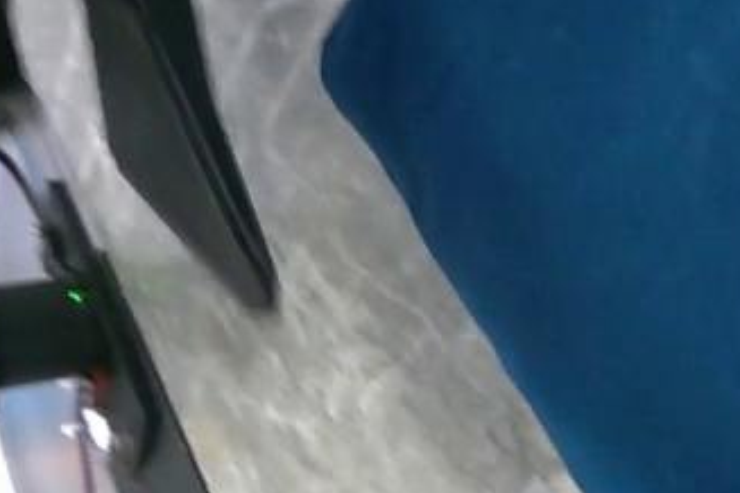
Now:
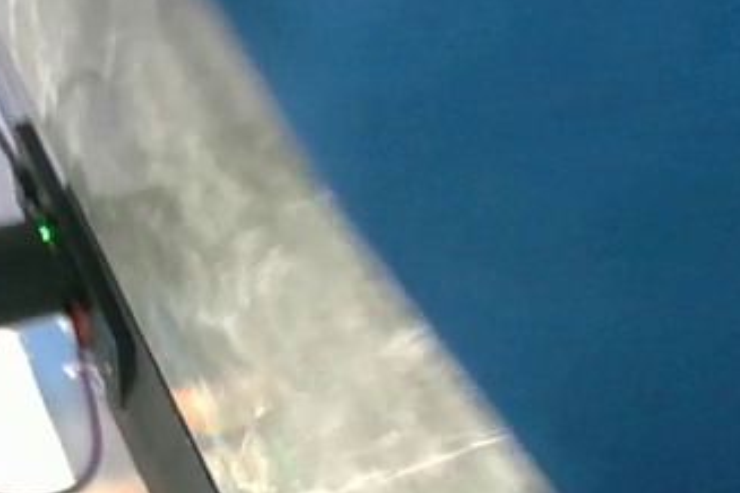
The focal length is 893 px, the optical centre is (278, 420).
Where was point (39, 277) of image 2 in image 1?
[63, 338]
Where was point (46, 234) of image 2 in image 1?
[76, 297]
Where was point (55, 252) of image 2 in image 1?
[84, 315]
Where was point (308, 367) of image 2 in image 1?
[412, 487]
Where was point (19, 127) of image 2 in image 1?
[50, 184]
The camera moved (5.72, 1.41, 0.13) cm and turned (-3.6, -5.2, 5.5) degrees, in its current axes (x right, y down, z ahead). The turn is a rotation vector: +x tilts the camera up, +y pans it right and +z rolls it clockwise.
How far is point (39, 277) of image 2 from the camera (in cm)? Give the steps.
Same point in image 1: (63, 338)
Lens distortion: small
With the camera's turn undone = (63, 338) rotated by (3.6, 5.2, -5.5) degrees = (136, 300)
Disparity in x = 136 - 39 = 97 px
Pixels from centre = 136 - 278 = -142 px
Depth = (focal length · move right - pixels from centre · move ahead) / disparity = (893 · 5.72 - (-142) · 0.13) / 97 = (5107.96 - (-18.46)) / 97 = 5126.42 / 97 = 52.8 cm
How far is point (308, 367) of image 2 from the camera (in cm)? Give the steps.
Same point in image 1: (412, 487)
Lens distortion: small
With the camera's turn undone = (412, 487) rotated by (3.6, 5.2, -5.5) degrees = (499, 414)
Disparity in x = 499 - 308 = 191 px
Pixels from centre = 499 - 278 = 221 px
Depth = (focal length · move right - pixels from centre · move ahead) / disparity = (893 · 5.72 - 221 · 0.13) / 191 = (5107.96 - 28.73) / 191 = 5079.23 / 191 = 26.6 cm
